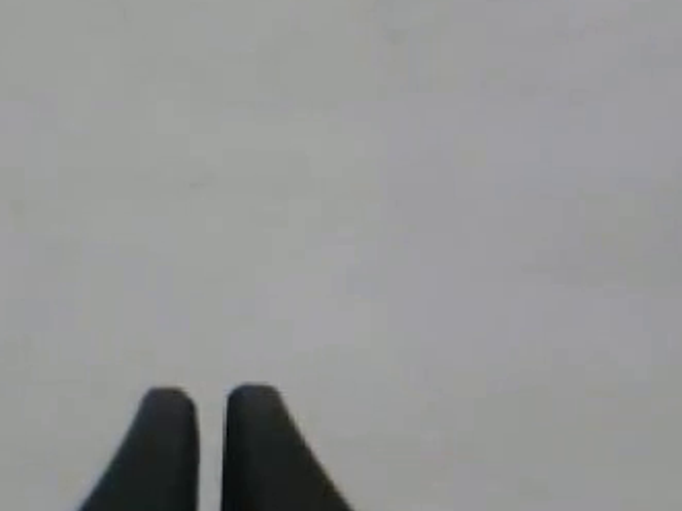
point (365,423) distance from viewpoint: 313 mm
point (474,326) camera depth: 317 mm
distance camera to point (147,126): 287 mm
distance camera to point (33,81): 277 mm
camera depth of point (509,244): 316 mm
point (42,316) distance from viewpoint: 287 mm
